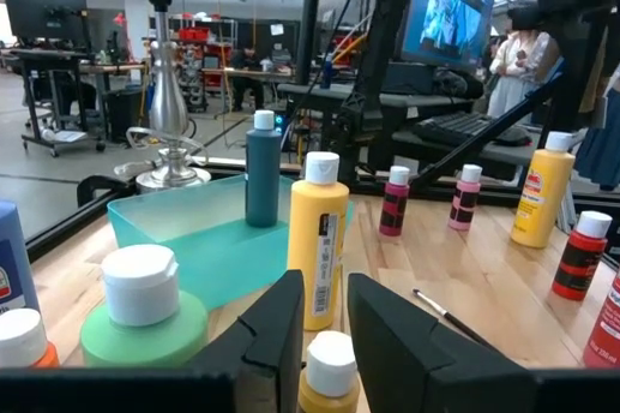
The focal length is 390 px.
If the photo is trimmed a little at a time from the bottom, which of the small yellow-bodied bottle at [329, 382] or the taller yellow bottle at [318, 192] gets cut off first? Answer: the small yellow-bodied bottle
In image coordinates where y increases downward, which object has the bigger y value: the taller yellow bottle at [318, 192] or the small yellow-bodied bottle at [329, 382]? Answer: the small yellow-bodied bottle
